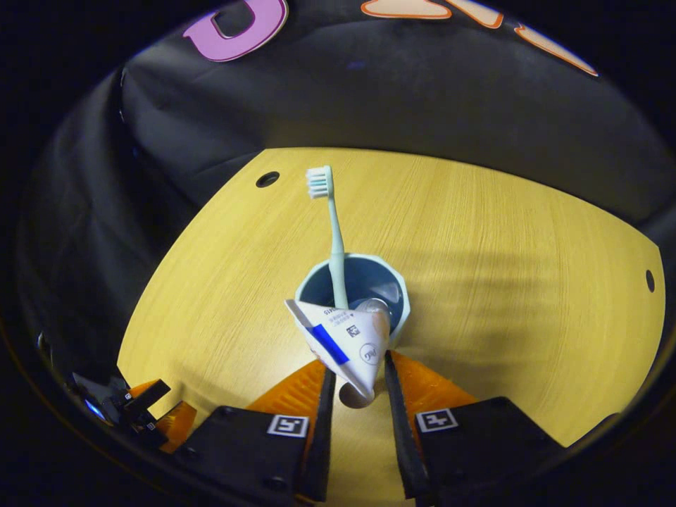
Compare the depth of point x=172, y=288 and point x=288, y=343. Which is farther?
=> point x=172, y=288
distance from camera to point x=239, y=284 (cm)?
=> approximately 30.7 cm
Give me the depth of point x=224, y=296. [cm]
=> approximately 30.1 cm
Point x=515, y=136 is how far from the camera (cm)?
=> approximately 24.0 cm
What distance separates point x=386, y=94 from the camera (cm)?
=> approximately 28.0 cm
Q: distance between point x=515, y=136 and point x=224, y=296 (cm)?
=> approximately 54.8 cm
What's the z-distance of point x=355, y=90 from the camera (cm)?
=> approximately 28.9 cm
